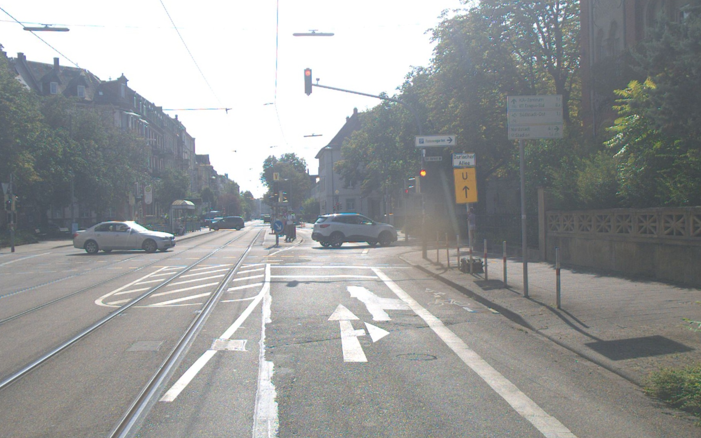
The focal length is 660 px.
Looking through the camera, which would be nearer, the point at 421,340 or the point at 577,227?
the point at 421,340

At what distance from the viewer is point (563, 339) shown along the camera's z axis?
8.62m

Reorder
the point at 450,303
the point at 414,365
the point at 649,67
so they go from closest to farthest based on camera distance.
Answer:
the point at 414,365 → the point at 649,67 → the point at 450,303

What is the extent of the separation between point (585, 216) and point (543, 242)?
2435 millimetres

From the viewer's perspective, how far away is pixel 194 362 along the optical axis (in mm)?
6908

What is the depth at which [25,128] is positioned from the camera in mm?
44166

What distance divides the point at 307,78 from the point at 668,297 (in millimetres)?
15406

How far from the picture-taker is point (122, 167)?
71874mm

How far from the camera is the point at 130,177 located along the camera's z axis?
71384 millimetres

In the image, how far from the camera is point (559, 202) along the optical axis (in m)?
17.7

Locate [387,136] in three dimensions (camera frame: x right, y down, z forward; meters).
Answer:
(2.64, -5.64, 47.19)

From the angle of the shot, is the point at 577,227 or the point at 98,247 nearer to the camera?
the point at 577,227

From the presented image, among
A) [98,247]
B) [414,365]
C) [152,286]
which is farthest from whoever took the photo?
[98,247]

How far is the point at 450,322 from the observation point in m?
10.1

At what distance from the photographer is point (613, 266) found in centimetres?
1528

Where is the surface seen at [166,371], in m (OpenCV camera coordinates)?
(-1.85, 1.46, 6.64)

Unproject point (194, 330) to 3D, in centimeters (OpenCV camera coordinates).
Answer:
(-216, 147, 912)

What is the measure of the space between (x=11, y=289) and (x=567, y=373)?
13.7 meters

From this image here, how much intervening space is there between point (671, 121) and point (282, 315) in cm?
676

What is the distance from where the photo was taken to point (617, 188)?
50.4 ft

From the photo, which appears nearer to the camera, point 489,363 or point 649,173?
point 489,363

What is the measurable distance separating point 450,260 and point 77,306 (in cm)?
1280

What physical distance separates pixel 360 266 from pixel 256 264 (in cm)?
341
